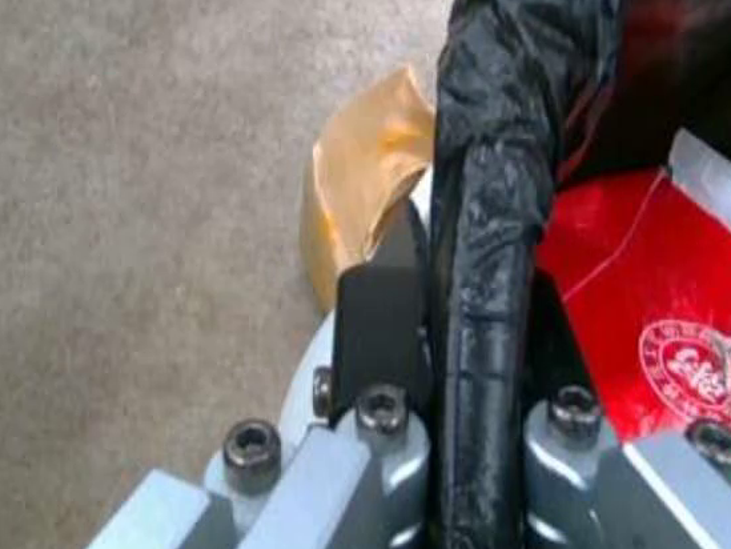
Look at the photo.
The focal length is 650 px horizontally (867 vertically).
Which is nearest the camera out of the spot at pixel (x=484, y=93) and the spot at pixel (x=329, y=495)?
1: the spot at pixel (x=484, y=93) 2: the spot at pixel (x=329, y=495)
2
Which is nearest the camera out of the spot at pixel (x=264, y=273) and the spot at pixel (x=569, y=8)?
1: the spot at pixel (x=569, y=8) 2: the spot at pixel (x=264, y=273)
1
Which is nearest the camera out of the spot at pixel (x=44, y=419) and the spot at pixel (x=706, y=341)?
1: the spot at pixel (x=44, y=419) 2: the spot at pixel (x=706, y=341)
2
